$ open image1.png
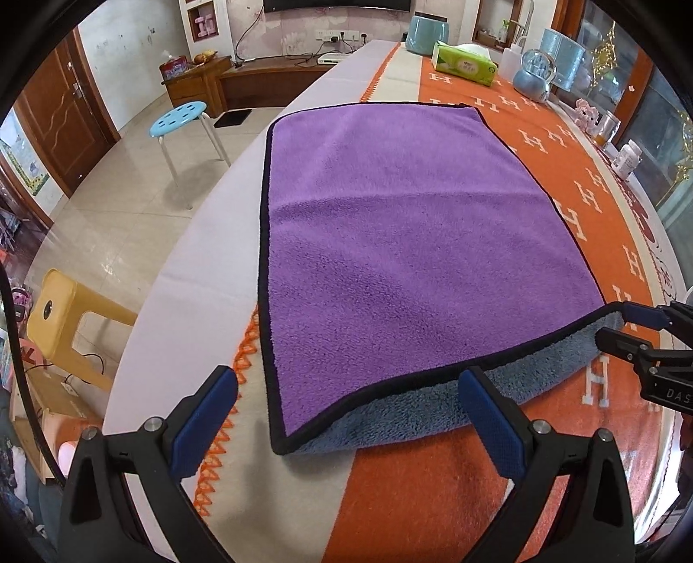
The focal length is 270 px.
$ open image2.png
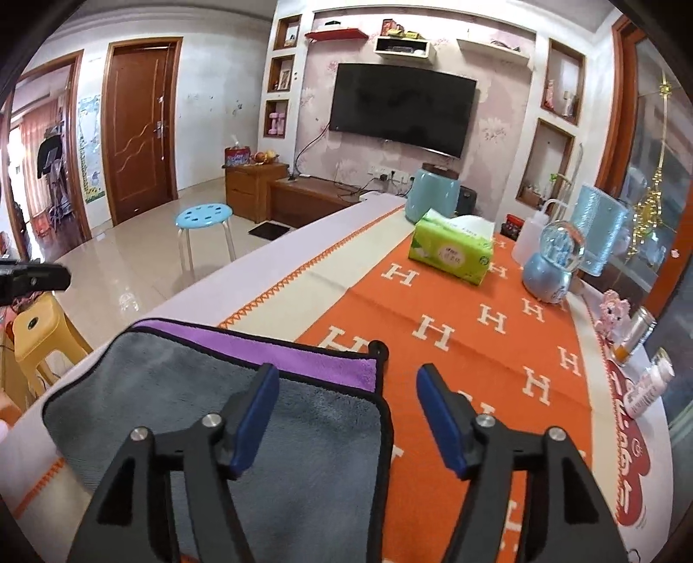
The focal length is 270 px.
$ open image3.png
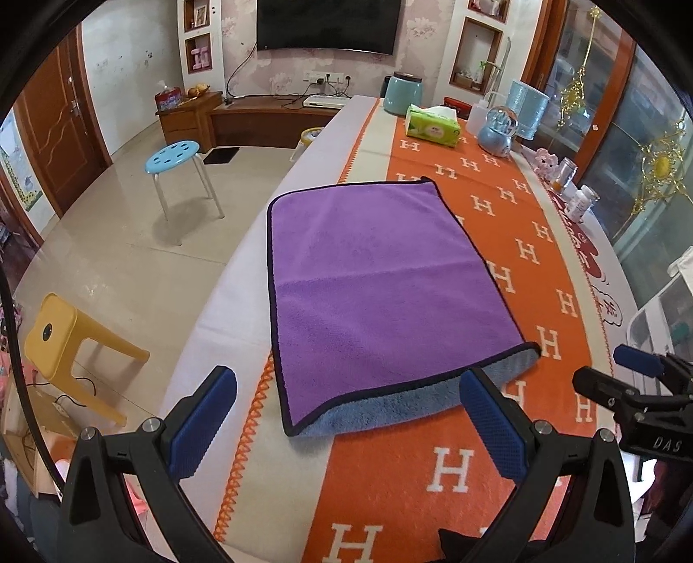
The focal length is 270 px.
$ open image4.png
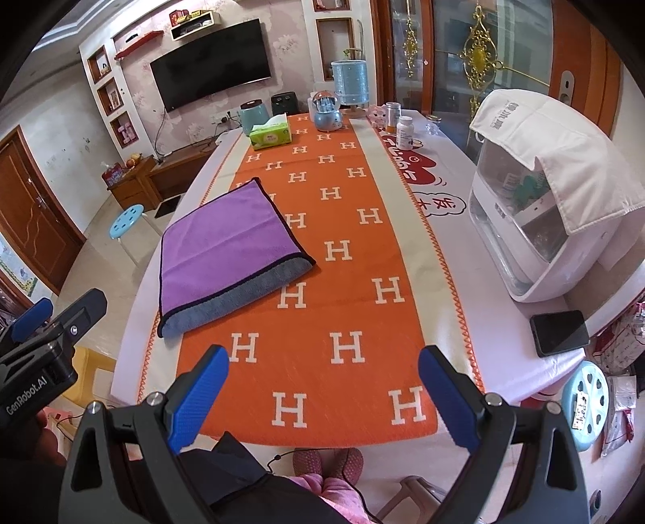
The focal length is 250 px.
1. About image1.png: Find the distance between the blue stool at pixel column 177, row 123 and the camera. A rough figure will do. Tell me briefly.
Approximately 824 mm.
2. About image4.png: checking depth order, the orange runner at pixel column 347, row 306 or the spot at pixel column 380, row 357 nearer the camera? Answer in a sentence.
The spot at pixel column 380, row 357 is nearer the lens.
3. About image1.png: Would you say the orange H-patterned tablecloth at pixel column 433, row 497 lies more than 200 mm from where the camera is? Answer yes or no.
no
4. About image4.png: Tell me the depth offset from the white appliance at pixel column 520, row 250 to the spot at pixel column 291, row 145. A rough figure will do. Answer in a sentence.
It's 457 mm farther away.
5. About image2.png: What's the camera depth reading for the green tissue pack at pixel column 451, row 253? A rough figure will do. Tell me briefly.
Looks like 393 mm.
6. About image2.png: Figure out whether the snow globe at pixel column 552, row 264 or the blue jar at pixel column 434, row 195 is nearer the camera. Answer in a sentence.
The snow globe is in front.
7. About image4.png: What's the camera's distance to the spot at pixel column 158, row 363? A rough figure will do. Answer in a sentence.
It's 331 mm away.
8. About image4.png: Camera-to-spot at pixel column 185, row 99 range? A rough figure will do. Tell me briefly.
Maybe 1612 mm.
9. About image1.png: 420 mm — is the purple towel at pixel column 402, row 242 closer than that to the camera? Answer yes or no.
yes
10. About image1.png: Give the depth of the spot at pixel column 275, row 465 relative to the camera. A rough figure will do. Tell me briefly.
119 mm from the camera.
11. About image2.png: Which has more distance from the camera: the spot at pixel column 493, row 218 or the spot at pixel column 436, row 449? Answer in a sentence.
That would be the spot at pixel column 493, row 218.
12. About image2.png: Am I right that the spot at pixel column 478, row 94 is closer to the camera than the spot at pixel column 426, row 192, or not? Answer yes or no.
no
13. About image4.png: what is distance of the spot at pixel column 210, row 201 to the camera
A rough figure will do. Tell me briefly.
About 574 mm.
